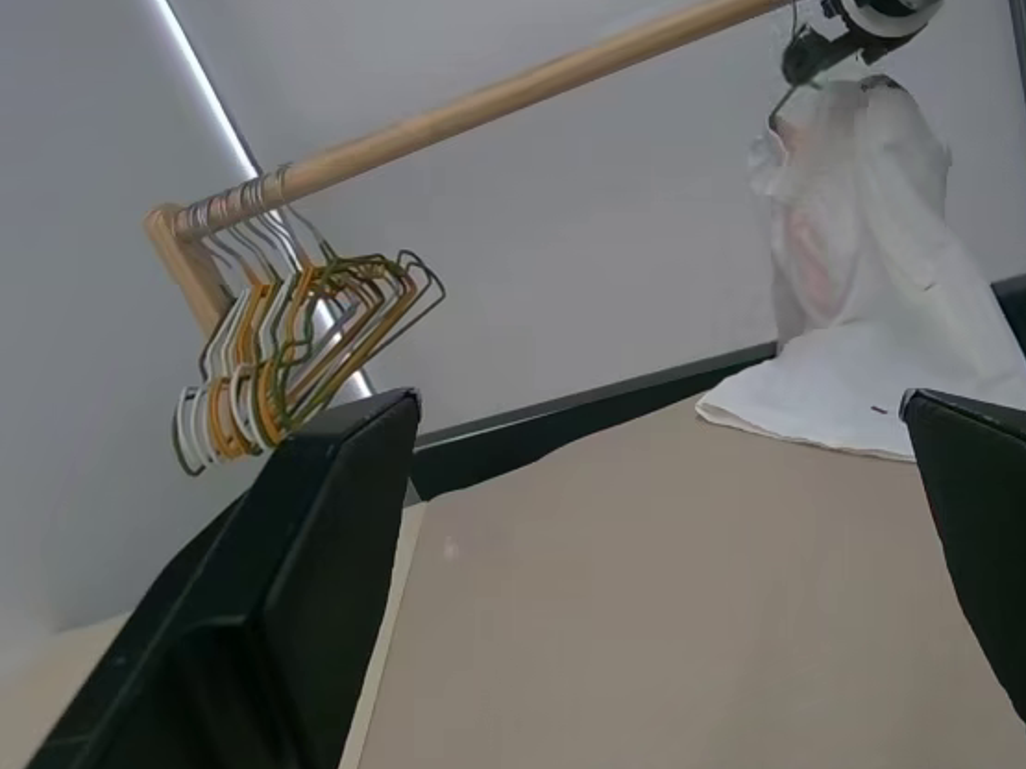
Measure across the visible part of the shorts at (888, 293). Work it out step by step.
Real size ≈ 24.3 cm
Edge pixels: (855, 451), (925, 122)
Apparent size = √((925 − 855)² + (451 − 122)²) = 336 px
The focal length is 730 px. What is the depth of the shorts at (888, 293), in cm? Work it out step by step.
Distance from the camera = focal length × real size / apparent size = 730 × 24.3 / 336 = 52.8 cm
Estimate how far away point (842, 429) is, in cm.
51.5
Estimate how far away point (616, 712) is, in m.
0.36
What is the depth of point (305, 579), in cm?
6.6
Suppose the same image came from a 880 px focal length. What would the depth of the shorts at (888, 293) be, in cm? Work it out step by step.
Distance from the camera = focal length × real size / apparent size = 880 × 24.3 / 336 = 63.6 cm
